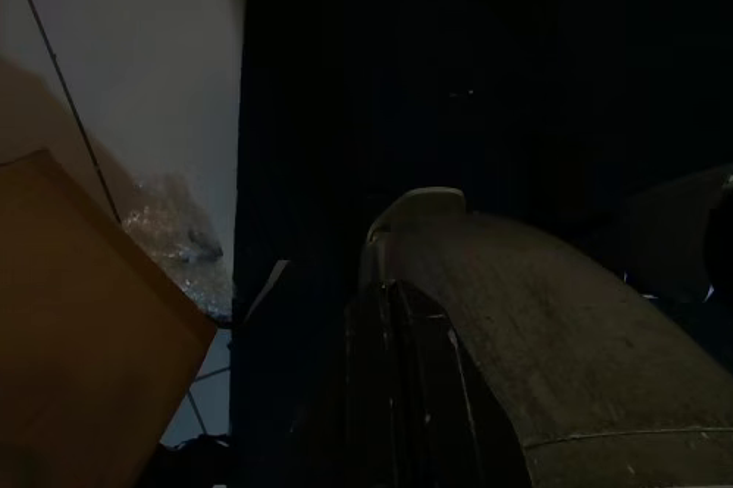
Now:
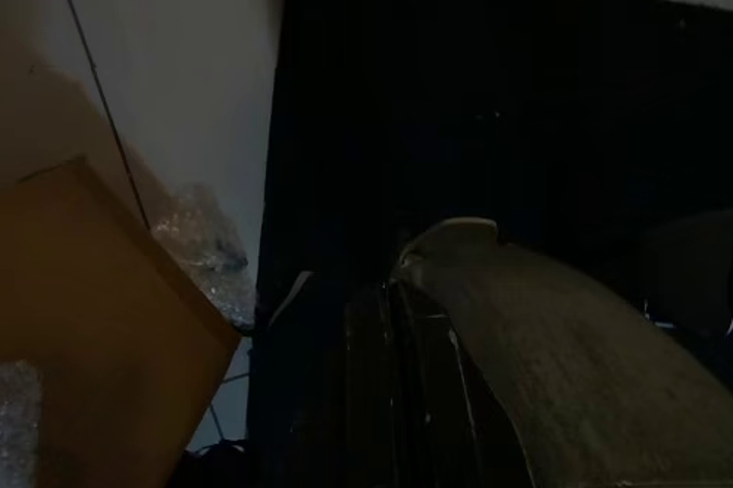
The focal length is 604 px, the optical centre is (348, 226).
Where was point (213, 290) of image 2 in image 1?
[188, 282]
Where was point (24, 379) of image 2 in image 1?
out of view
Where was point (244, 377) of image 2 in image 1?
[225, 371]
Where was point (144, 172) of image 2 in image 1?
[111, 165]
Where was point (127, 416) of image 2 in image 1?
[94, 411]
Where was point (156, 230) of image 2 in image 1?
[127, 223]
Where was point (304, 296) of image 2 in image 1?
[282, 285]
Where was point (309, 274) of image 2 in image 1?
[286, 262]
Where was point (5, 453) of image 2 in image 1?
out of view
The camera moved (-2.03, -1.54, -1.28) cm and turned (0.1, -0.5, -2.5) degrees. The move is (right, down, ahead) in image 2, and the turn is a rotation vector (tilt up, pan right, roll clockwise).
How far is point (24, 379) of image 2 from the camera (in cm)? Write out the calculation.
In image 1: out of view, so can't triangulate
Depth ≈ 31.8 cm
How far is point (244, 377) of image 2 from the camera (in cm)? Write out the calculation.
In image 1: (225, 371)
Lens distortion: small
Without the rotation = (225, 371) rotated by (-0.1, 0.5, 2.5) degrees = (224, 366)
Shift in x = 224 − 244 = -20 px
Pixels from centre = 224 − 348 = -124 px
Depth = (focal length × move right − pixels from centre × move ahead) / shift = (604 × (-2.03) − (-124) × (-1.28)) / (-20) = (-1226.12 − 158.72) / (-20) = -1384.84 / (-20) = 69.2 cm
